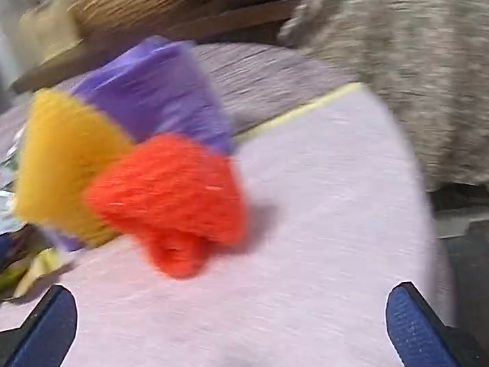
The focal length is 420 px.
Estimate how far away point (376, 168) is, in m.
0.25
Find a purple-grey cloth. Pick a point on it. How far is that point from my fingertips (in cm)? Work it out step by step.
Where the fingertips would meet: pixel (235, 288), depth: about 12.9 cm
Purple-grey cloth: pixel (156, 90), depth: about 27.5 cm
Forward = object depth - fingertip depth = 27.5 - 12.9 = 14.6 cm
Right of the fingertips: about -5.2 cm
Down from the fingertips: about -9.2 cm
Straight-line distance = sqrt(forward^2 + right^2 + down^2) = sqrt(14.6^2 + (-5.2)^2 + (-9.2)^2) = 18.0 cm
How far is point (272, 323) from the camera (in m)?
0.19
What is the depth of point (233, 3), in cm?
76.3
